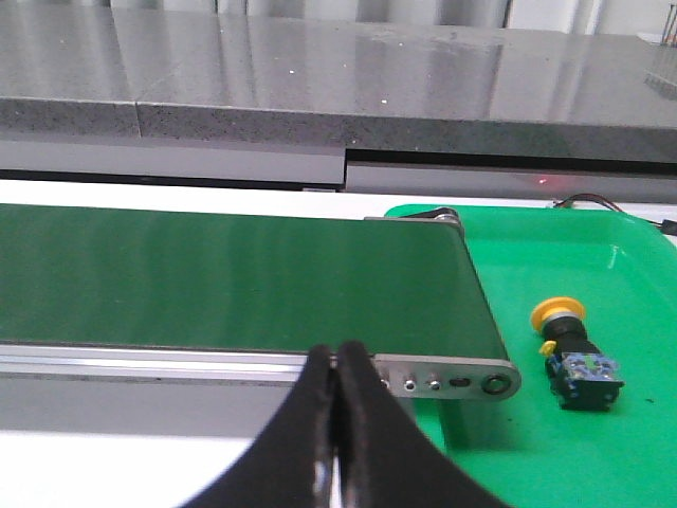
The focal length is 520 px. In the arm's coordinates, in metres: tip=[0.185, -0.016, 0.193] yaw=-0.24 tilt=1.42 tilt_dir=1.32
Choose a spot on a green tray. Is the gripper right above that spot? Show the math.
Green tray: pixel (592, 424)
Where the gripper would land: below the picture
Gap right in the picture ~ 0.163 m
Gap up in the picture ~ 0.149 m
Picture right, in the arm's axes = (cos(yaw), sin(yaw)) = (cos(-0.24), sin(-0.24)) = (0.971, -0.238)
Picture up, in the arm's axes = (-sin(yaw), cos(yaw)) = (0.238, 0.971)
Move = gap right * picture right + gap up * picture up = 0.163 * (0.971, -0.238) + 0.149 * (0.238, 0.971) = (0.194, 0.106) m
New position = tip + move = (0.185, -0.016) + (0.194, 0.106) = (0.379, 0.090) m
Distance to move = sqrt(0.194**2 + 0.106**2) = 0.221 m
Lined up (within 0.02 m)? 0.221 >= 0.02, so no
